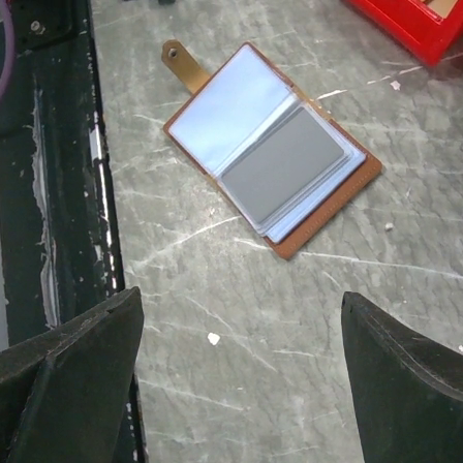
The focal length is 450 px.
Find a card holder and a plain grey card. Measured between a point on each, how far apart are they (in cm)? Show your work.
Card holder: at (230, 152), depth ≈ 36.6 cm
Plain grey card: at (298, 152), depth ≈ 34.8 cm
Offset in the image plane ≈ 5.3 cm
Depth offset = 36.6 - 34.8 = 1.8 cm
Distance = sqrt(offset in the image plane^2 + depth offset^2) = sqrt(5.3^2 + 1.8^2) = 5.6 cm
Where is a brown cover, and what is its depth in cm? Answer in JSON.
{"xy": [179, 61], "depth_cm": 37.7}
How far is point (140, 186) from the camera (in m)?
0.398
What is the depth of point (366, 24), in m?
0.362
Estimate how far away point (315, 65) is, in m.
0.368
